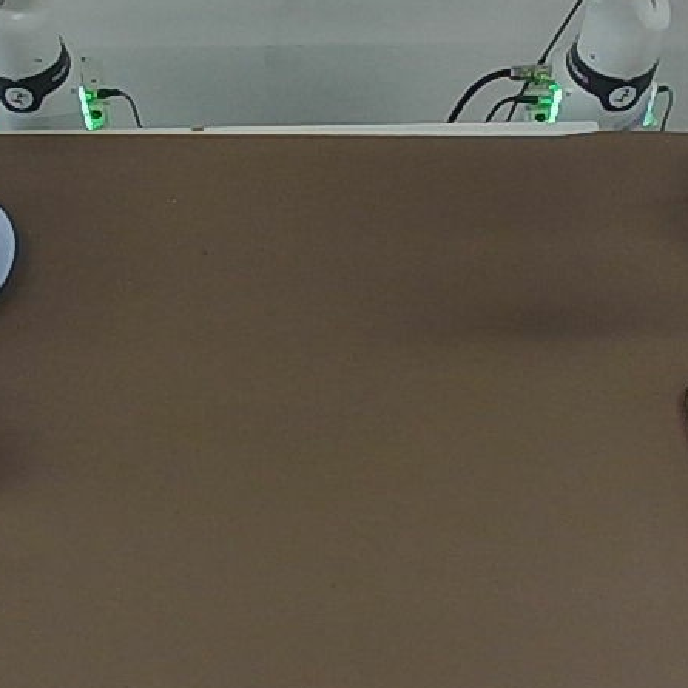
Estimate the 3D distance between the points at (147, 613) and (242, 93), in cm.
133.6
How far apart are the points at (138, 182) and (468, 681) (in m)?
0.71
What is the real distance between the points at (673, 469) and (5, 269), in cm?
76.7
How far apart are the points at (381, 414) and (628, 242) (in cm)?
38.6
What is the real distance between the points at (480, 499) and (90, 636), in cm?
39.6
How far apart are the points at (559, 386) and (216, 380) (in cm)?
37.3
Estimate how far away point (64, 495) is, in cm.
94.6
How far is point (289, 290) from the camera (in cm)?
110.2
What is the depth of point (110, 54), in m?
1.90
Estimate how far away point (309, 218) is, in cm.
116.7
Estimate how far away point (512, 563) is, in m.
0.91
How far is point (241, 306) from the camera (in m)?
1.08
